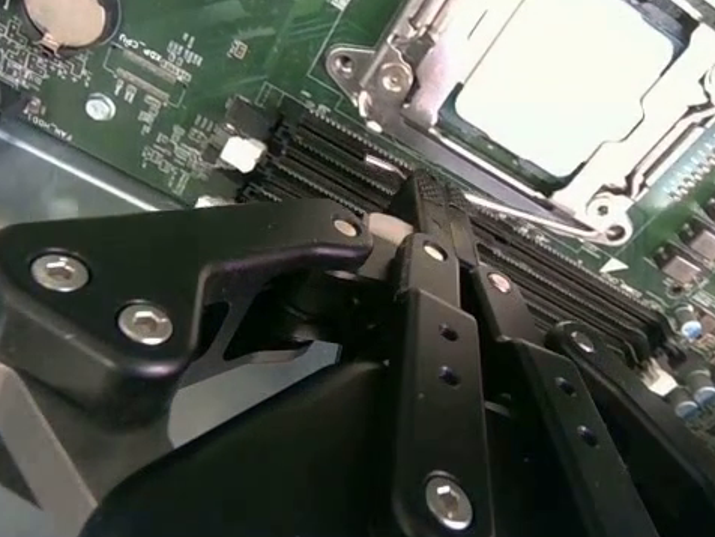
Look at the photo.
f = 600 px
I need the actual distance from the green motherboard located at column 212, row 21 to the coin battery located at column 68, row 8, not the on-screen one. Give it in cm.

~3.4 cm

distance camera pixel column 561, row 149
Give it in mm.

~154 mm

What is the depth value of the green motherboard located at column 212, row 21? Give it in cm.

~15.1 cm

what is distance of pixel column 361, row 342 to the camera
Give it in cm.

~10.9 cm

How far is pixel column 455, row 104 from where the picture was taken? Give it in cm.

~15.0 cm

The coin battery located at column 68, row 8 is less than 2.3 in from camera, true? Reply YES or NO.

NO

